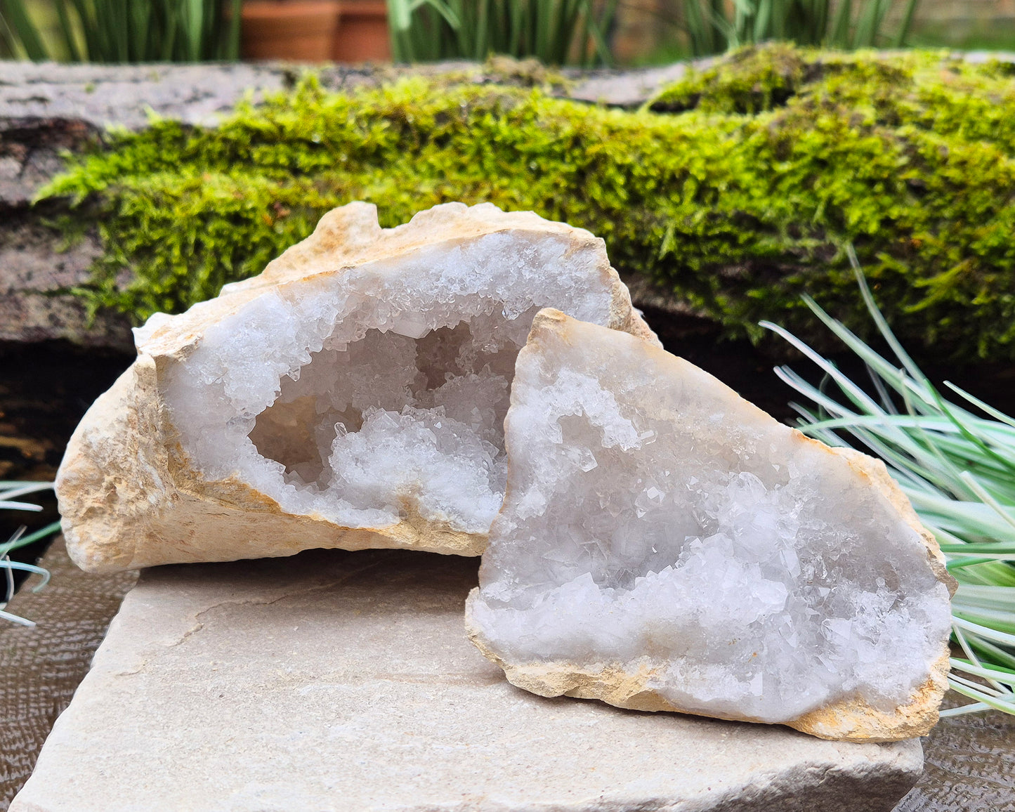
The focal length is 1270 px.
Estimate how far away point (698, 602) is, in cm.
19.8
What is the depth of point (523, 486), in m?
0.20
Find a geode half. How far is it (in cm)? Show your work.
Pixel: (329, 394)
Edges: (65, 528), (605, 256)
Size in pixels = sqrt((605 - 65)^2 + (528 - 256)^2) = 605 px
Real size: about 10.5 cm
Depth = focal length * real size / size in pixels = 1270 * 10.5 / 605 = 22.0 cm
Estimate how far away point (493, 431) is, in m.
0.23
